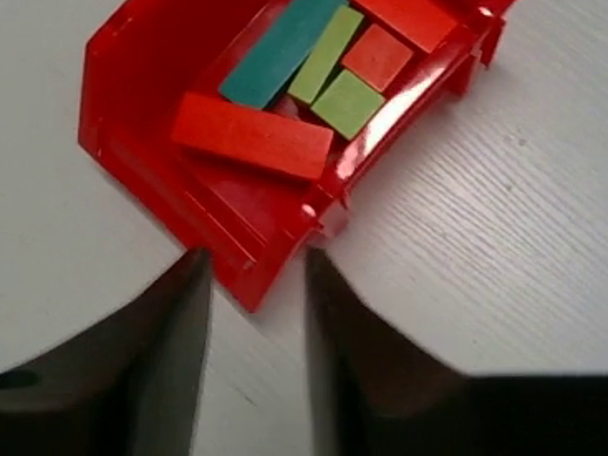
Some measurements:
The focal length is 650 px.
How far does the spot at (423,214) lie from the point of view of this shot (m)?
Estimated at 0.31 m.
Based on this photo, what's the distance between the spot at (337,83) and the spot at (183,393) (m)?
Roughly 0.21 m in a straight line.
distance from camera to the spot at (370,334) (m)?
About 0.10 m from the camera.
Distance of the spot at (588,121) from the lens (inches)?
I'd say 12 in.
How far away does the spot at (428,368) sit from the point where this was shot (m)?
I'd say 0.08 m.
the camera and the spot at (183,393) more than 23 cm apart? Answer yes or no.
no
